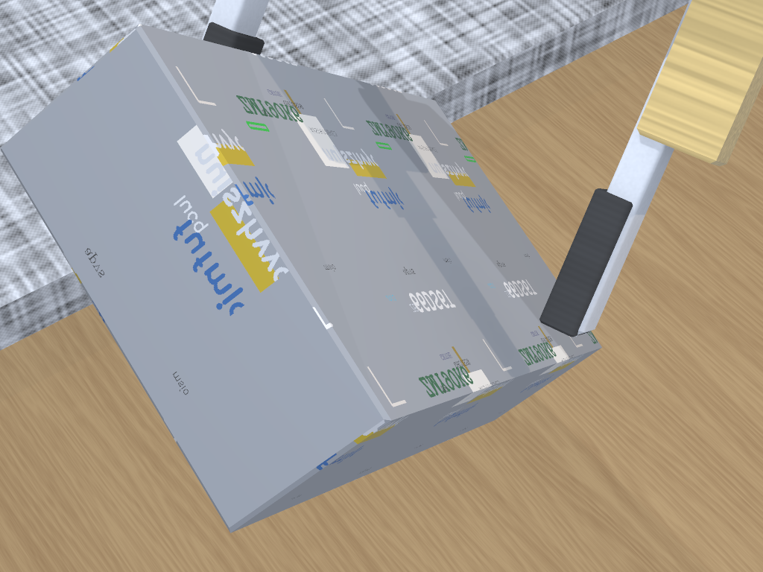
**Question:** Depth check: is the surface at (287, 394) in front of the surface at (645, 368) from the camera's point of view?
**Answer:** yes

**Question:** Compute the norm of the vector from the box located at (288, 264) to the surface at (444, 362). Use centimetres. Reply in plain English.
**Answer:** The Euclidean distance from the box located at (288, 264) to the surface at (444, 362) measures 4.6 cm.

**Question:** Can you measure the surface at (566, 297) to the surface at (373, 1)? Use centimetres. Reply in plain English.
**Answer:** The direct distance between the surface at (566, 297) and the surface at (373, 1) works out to 42.6 cm.

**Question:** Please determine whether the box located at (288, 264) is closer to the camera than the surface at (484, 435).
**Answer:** yes

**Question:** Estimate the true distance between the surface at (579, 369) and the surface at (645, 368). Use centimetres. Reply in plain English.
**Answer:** The surface at (579, 369) and the surface at (645, 368) are 6.4 cm apart.

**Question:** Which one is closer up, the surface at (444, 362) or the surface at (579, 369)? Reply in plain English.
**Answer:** Measured from the camera, the closer of the surface at (444, 362) and the surface at (579, 369) is the surface at (444, 362).

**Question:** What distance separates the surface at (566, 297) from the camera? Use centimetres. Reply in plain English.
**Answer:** From where the picture was taken, the surface at (566, 297) is about 29.1 cm away.

